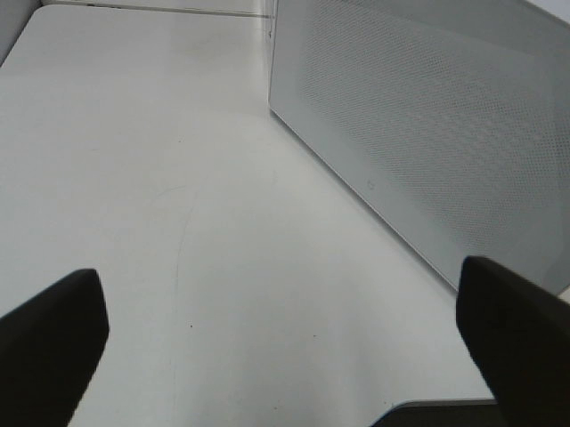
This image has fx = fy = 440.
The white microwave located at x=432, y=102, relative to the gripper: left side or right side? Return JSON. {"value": "right"}
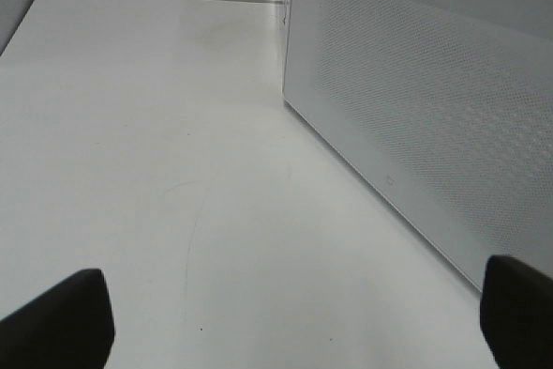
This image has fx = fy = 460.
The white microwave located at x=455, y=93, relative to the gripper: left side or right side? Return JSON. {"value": "right"}
